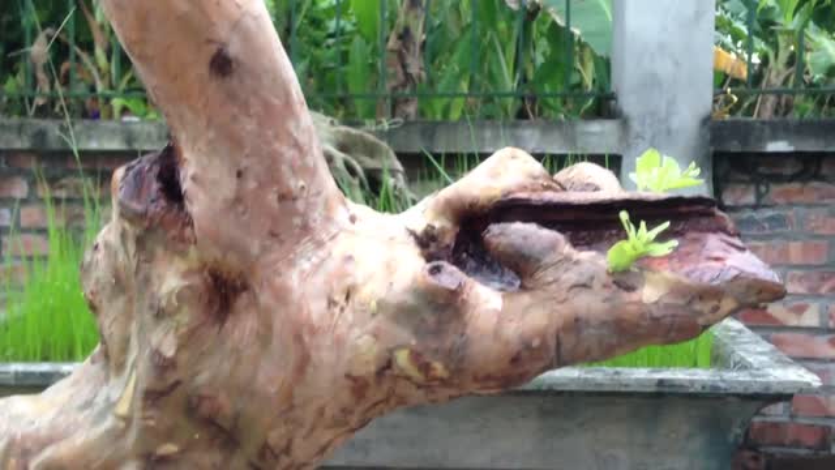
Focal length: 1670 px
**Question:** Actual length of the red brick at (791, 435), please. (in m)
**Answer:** 0.22

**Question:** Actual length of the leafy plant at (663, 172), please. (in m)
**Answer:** 0.10

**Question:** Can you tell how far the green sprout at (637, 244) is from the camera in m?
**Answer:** 2.10

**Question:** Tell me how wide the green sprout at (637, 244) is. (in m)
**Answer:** 0.09

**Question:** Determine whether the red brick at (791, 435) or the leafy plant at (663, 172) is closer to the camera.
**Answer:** leafy plant

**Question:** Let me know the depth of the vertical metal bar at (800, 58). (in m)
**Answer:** 4.47

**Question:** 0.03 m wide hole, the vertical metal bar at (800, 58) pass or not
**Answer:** Yes.

